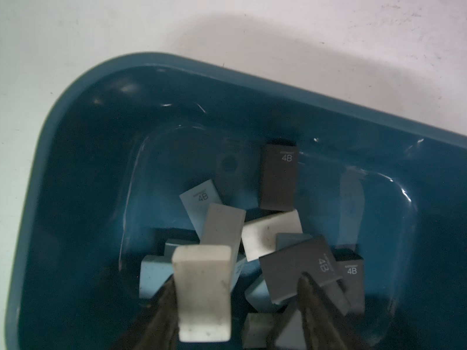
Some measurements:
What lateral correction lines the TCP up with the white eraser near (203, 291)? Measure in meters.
left 0.015 m
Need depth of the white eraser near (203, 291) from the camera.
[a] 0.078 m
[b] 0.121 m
a
